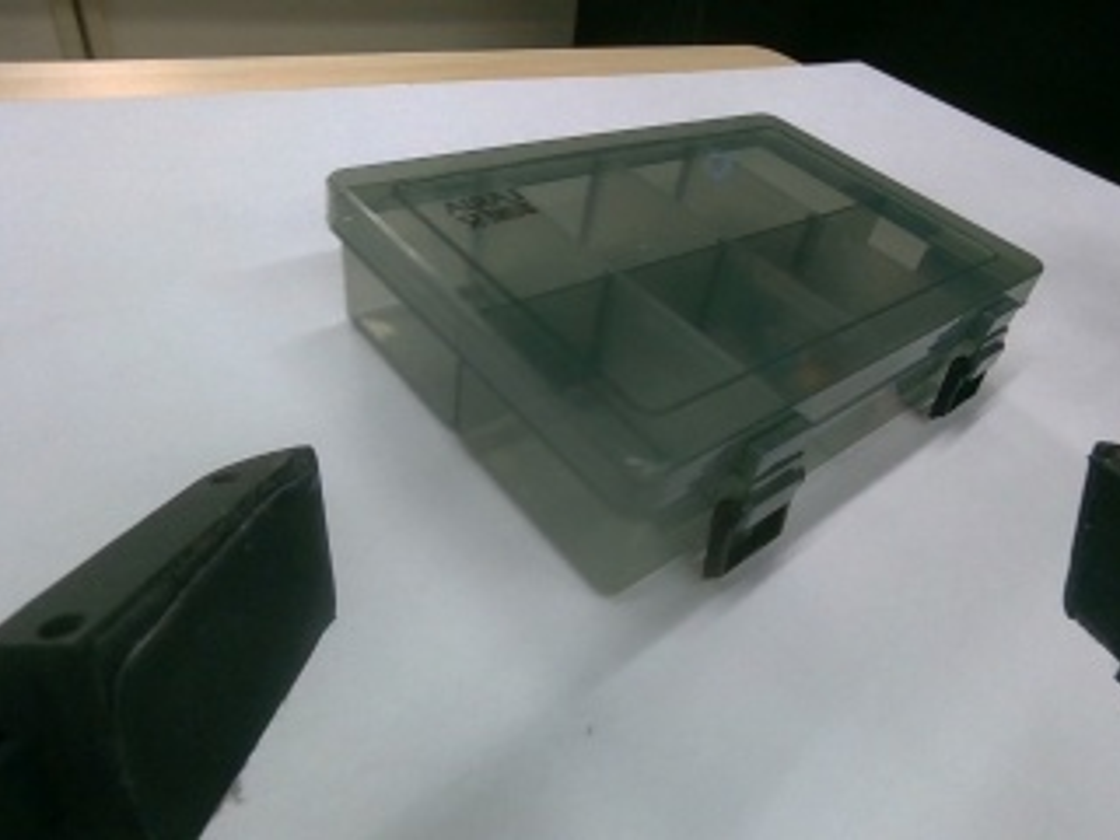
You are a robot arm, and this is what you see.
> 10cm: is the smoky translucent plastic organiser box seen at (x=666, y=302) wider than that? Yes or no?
Yes
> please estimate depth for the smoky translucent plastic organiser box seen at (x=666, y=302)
210mm
